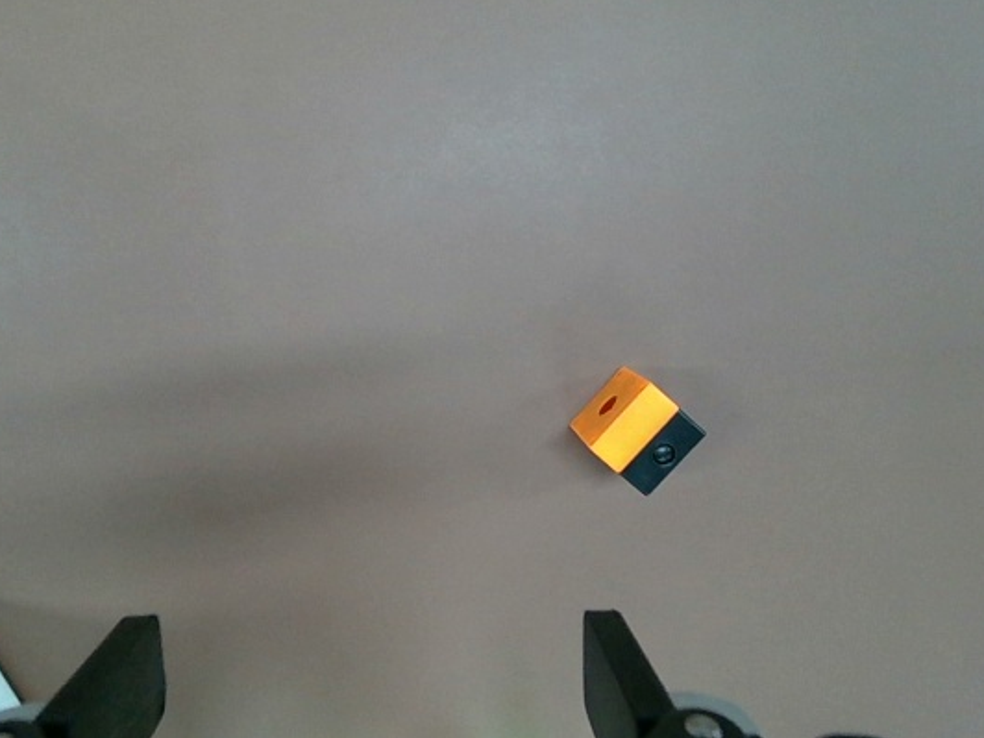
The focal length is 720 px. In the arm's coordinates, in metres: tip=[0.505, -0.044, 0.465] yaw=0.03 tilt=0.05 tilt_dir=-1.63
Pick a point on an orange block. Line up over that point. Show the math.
Orange block: pixel (637, 431)
Where the gripper would land: (405, 342)
Error right in the picture ≈ 0.184 m
Error up in the picture ≈ -0.064 m
Picture right, in the arm's axes = (cos(yaw), sin(yaw)) = (cos(0.03), sin(0.03)) = (1.000, 0.030)
Picture up, in the arm's axes = (-sin(yaw), cos(yaw)) = (-0.030, 1.000)
Move = error right · picture right + error up · picture up = 0.184 · (1.000, 0.030) + (-0.064) · (-0.030, 1.000) = (0.186, -0.058) m
New position = tip + move = (0.505, -0.044) + (0.186, -0.058) = (0.691, -0.102) m
Distance to move = √(0.186² + (-0.058)²) = 0.195 m
Already lined up (within 0.02 m)? 0.195 ≥ 0.02, so no
